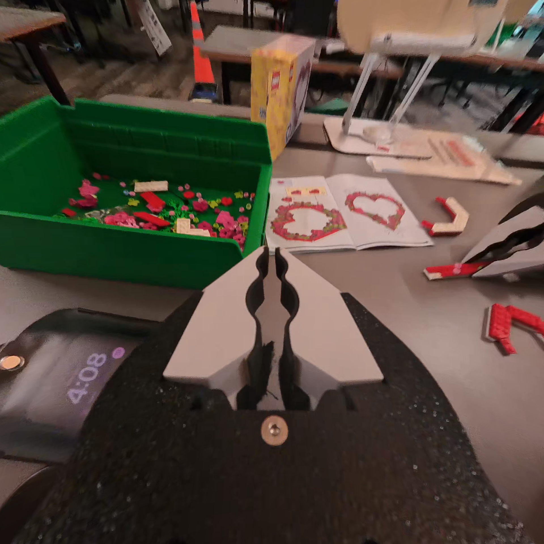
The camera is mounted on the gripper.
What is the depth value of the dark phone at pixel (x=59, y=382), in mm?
180 millimetres
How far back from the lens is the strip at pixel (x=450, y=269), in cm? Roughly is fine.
30 centimetres
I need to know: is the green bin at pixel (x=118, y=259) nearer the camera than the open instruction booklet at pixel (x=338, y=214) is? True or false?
true
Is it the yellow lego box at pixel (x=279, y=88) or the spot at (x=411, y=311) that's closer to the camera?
the spot at (x=411, y=311)
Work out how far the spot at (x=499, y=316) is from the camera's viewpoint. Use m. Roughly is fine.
0.26 metres
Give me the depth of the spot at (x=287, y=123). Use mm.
432 millimetres
